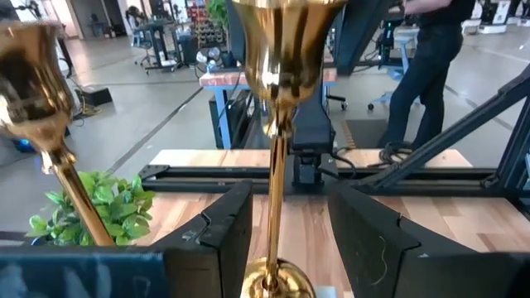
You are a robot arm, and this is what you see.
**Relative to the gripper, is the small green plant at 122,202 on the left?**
yes

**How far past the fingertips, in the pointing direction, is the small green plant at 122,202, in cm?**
21.7 cm

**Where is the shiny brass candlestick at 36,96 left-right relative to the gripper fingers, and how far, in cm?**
left by 7.9 cm

